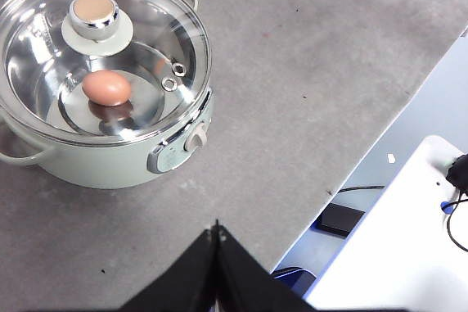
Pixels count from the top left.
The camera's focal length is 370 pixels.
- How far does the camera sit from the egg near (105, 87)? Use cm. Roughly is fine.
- 44cm
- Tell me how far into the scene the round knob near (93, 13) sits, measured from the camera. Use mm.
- 354mm
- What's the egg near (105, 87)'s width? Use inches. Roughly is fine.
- 2in
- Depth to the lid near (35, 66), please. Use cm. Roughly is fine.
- 44cm
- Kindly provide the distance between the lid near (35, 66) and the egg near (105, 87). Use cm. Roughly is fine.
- 8cm
